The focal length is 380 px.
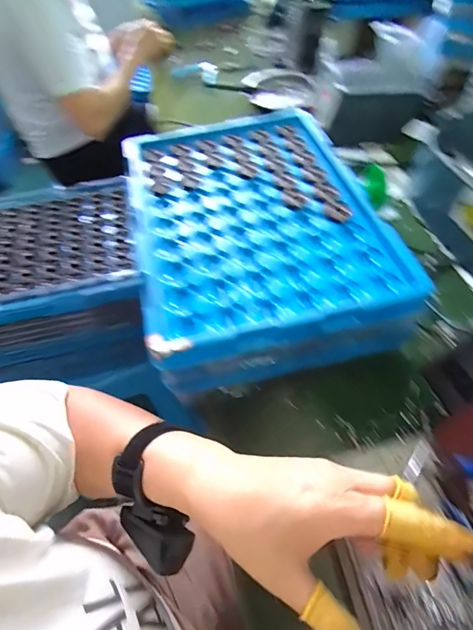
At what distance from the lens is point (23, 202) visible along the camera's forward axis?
0.71 m

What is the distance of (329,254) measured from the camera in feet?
1.34

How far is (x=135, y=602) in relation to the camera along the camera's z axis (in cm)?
25.7

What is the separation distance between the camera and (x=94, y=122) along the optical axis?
38.21 inches

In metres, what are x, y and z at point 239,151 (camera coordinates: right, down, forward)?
(0.004, -0.229, 0.524)

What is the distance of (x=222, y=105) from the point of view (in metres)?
0.84

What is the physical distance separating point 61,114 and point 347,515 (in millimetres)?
1017

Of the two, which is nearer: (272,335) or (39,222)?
(272,335)

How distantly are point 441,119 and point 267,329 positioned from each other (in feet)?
1.68

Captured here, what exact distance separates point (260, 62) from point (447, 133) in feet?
1.81

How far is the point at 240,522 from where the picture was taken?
21.6cm

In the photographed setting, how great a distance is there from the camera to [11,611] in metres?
0.18

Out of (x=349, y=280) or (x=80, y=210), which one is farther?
(x=80, y=210)

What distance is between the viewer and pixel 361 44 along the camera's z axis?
923 mm

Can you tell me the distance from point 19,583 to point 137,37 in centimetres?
103.4

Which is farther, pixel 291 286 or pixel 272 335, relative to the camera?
pixel 291 286

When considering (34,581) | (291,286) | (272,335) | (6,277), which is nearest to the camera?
(34,581)

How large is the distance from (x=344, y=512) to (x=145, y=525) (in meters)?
0.16

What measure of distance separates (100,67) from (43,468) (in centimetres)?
94.9

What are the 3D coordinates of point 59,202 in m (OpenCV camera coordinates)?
(-0.334, -0.212, 0.708)

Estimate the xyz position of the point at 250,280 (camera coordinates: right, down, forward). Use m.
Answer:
(0.014, -0.036, 0.393)

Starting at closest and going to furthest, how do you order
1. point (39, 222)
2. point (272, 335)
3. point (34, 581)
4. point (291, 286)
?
point (34, 581), point (272, 335), point (291, 286), point (39, 222)

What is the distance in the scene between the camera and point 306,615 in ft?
0.65
